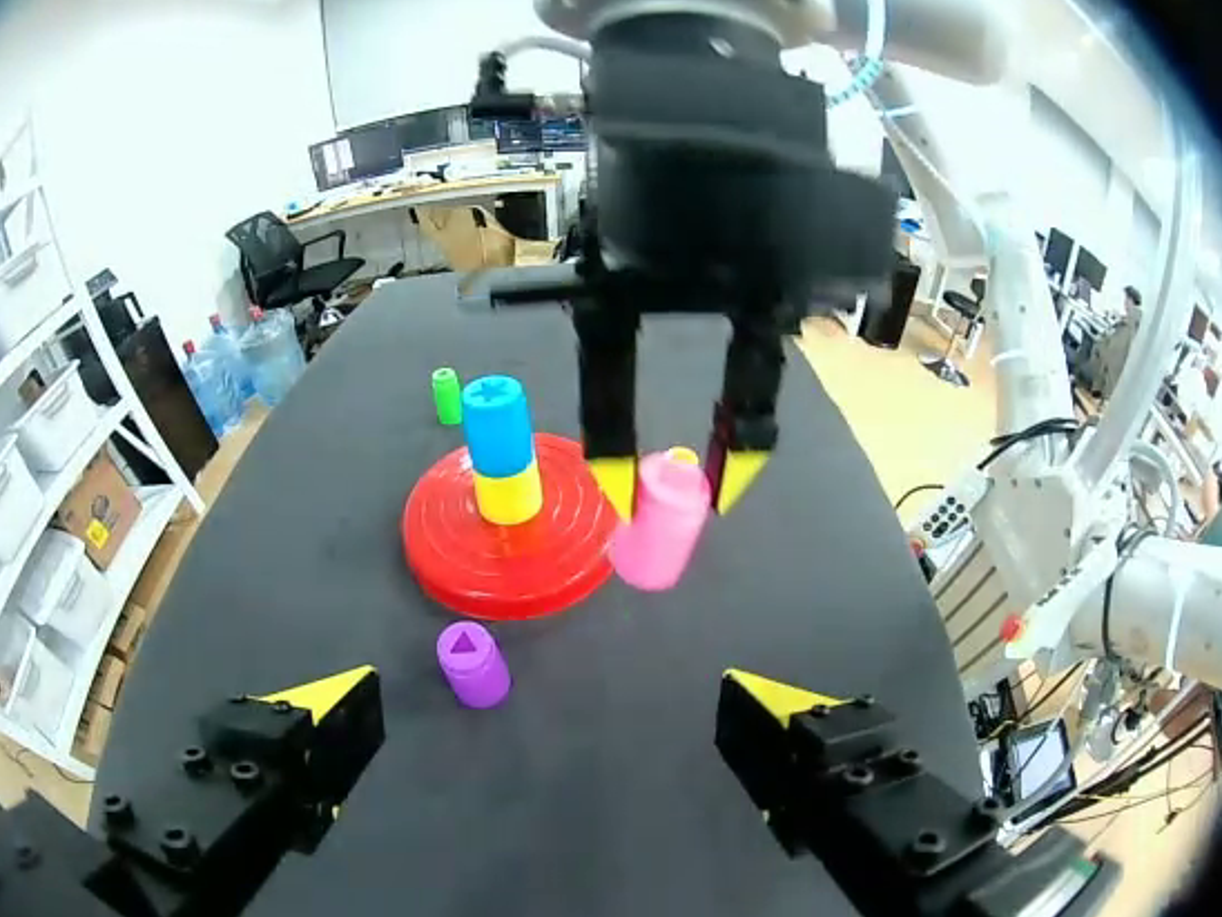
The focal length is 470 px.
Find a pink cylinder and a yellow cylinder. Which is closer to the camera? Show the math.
Pink cylinder: at (661, 520), depth ≈ 19.8 cm
Yellow cylinder: at (509, 494), depth ≈ 31.7 cm
Depths: 19.8 < 31.7
Answer: pink cylinder
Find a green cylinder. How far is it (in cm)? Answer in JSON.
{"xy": [449, 396], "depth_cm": 44.2}
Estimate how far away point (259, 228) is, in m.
1.681
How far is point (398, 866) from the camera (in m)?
0.198
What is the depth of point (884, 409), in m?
1.528
